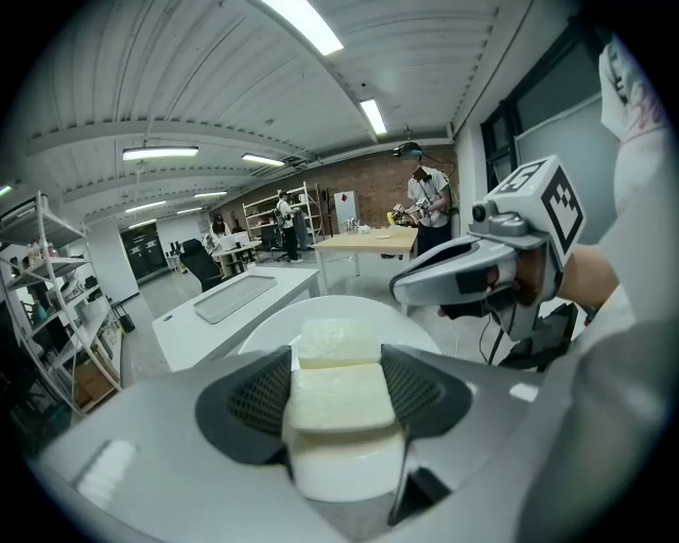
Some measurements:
**Does the spot at pixel x=325, y=165 or the spot at pixel x=273, y=191 sit farther from the camera?**
Looks like the spot at pixel x=273, y=191.

**What is the depth value of the spot at pixel x=361, y=291, in m?**
Roughly 2.0 m from the viewpoint.

**Between the spot at pixel x=349, y=242 and the spot at pixel x=211, y=202, which is at greater depth?**
The farther one is the spot at pixel x=211, y=202.

**Depth estimate for the spot at pixel x=313, y=192, please. Report lengths in m.**
The depth is 4.3 m.

**Give the depth of the spot at pixel x=346, y=214 relative to the camera. Report lengths in m.**
Looks like 3.6 m.

